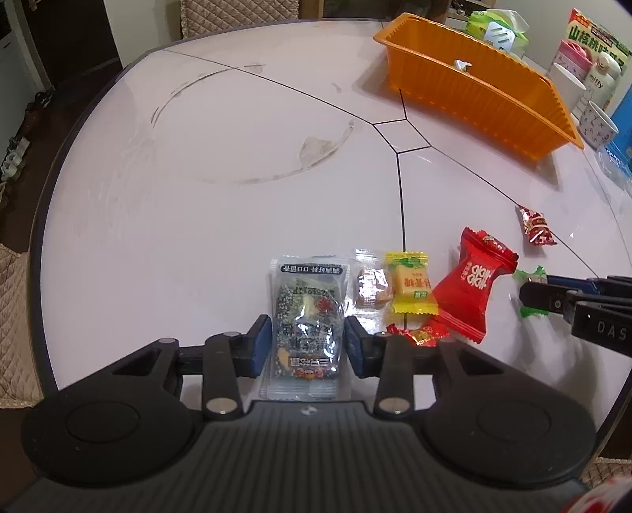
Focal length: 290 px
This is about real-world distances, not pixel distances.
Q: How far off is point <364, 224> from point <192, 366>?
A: 0.164 m
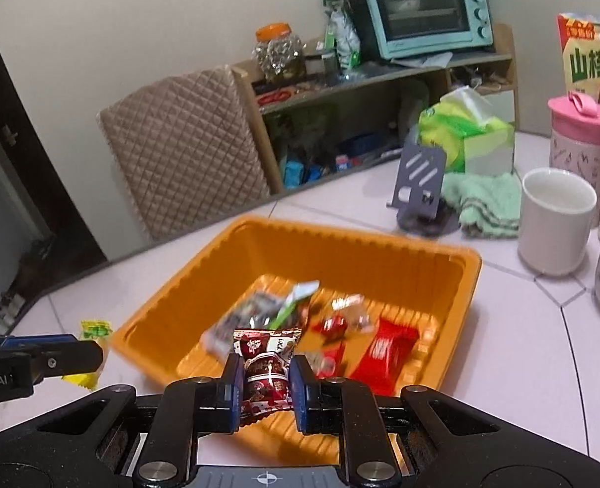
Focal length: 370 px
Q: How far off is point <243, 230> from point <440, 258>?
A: 0.224 m
